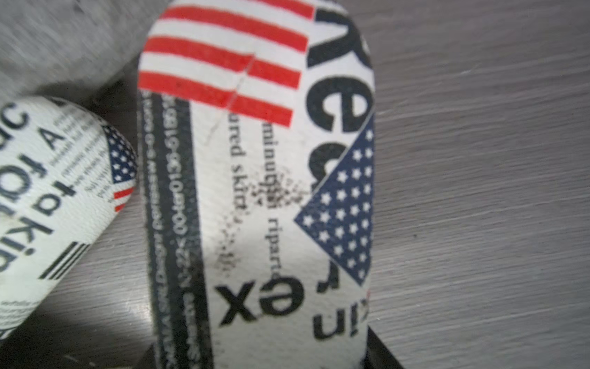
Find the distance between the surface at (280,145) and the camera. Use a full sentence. The scene depth at the surface at (280,145) is 55 millimeters.
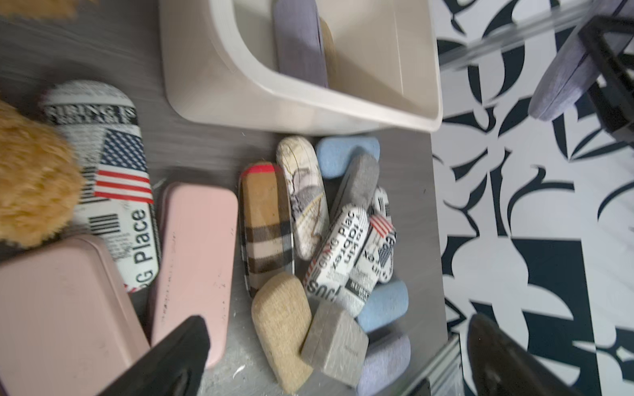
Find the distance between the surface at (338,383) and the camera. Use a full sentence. The scene depth at the surface at (338,383) is 439 millimeters.
